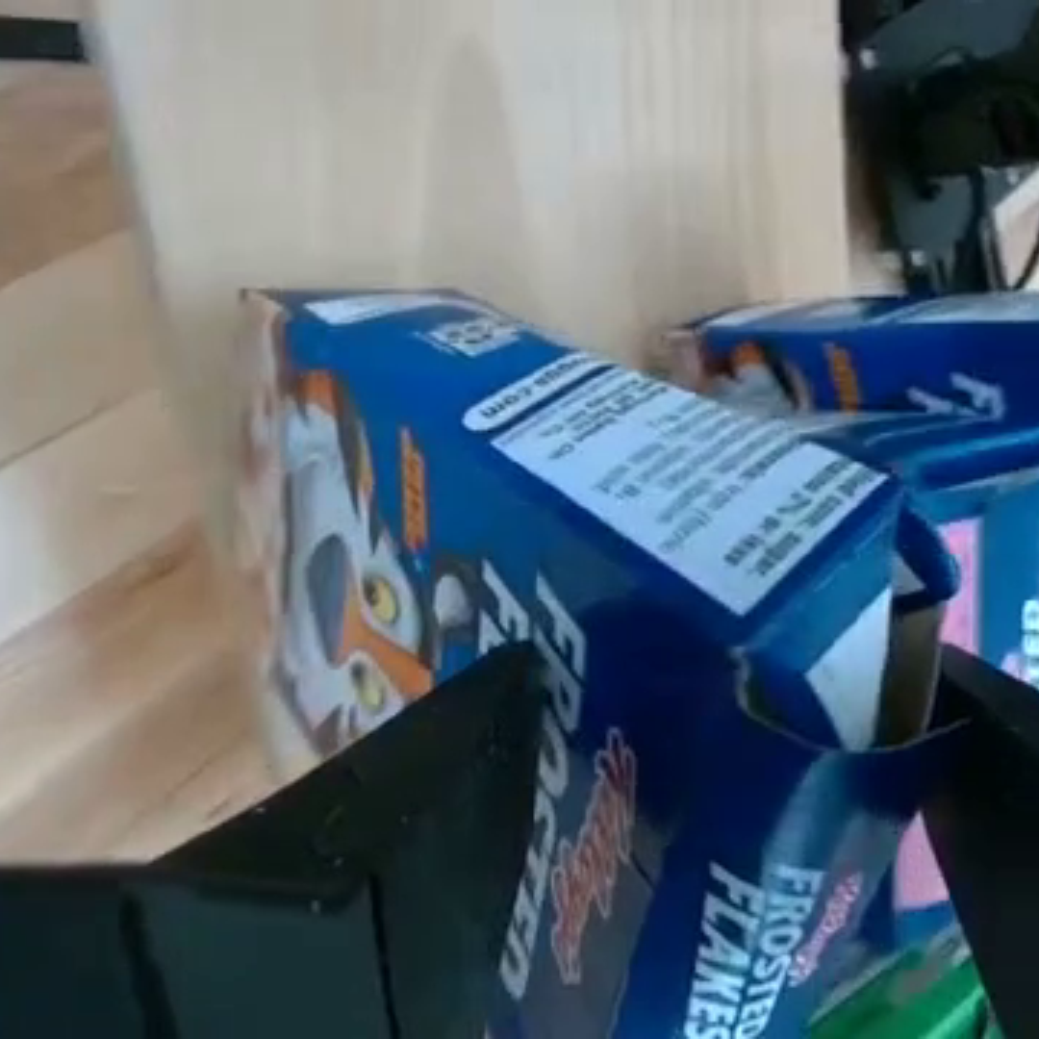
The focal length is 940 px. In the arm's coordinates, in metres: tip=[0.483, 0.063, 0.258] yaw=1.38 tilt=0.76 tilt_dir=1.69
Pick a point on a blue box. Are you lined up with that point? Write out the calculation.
Blue box: at (567, 552)
Going straight down, the gripper lands at: (118, 490)
Offset right in the picture ≈ -0.020 m, after correcting for the viewing angle (in raw pixels, the point is right of the landing spot)
Offset up in the picture ≈ 0.017 m, after correcting for the viewing angle (in raw pixels, the point is below the landing spot)
Picture right, in the arm's axes = (cos(yaw), sin(yaw)) = (cos(1.38), sin(1.38)) = (0.190, 0.982)
Picture up, in the arm's axes = (-sin(yaw), cos(yaw)) = (-0.982, 0.190)
Move = offset right × picture right + offset up × picture up = -0.020 × (0.190, 0.982) + 0.017 × (-0.982, 0.190) = (-0.020, -0.016) m
New position = tip + move = (0.483, 0.063) + (-0.020, -0.016) = (0.463, 0.047) m
Distance to move = √((-0.020)² + (-0.016)²) = 0.026 m
Lined up (within 0.02 m)? 0.026 ≥ 0.02, so no
